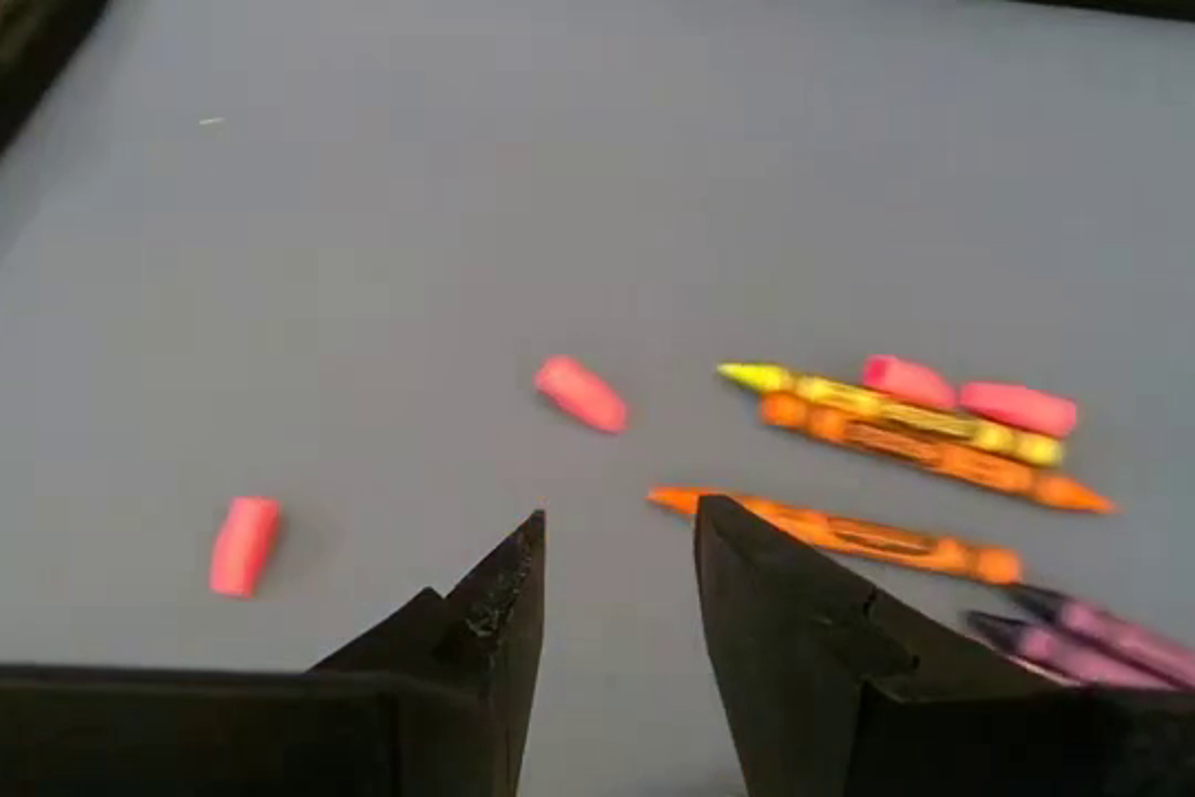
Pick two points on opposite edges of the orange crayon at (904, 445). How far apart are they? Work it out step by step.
True size: about 9.4 cm
Edges: (761, 403), (1113, 508)
Apparent size = sqrt((1113 - 761)^2 + (508 - 403)^2) = 367 px
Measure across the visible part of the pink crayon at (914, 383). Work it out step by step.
True size: about 2.5 cm
Edges: (863, 368), (952, 394)
Apparent size = sqrt((952 - 863)^2 + (394 - 368)^2) = 93 px
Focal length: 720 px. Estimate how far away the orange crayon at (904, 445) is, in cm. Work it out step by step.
Distance from the camera = focal length * true size / apparent size = 720 * 9.4 / 367 = 18.4 cm
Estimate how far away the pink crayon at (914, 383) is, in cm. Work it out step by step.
Distance from the camera = focal length * true size / apparent size = 720 * 2.5 / 93 = 19.4 cm
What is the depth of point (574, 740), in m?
0.170
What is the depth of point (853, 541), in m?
0.183
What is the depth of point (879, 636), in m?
0.064
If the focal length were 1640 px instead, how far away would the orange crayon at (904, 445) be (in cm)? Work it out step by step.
Distance from the camera = focal length * true size / apparent size = 1640 * 9.4 / 367 = 42.0 cm
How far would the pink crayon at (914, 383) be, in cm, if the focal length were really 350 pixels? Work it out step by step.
Distance from the camera = focal length * true size / apparent size = 350 * 2.5 / 93 = 9.4 cm
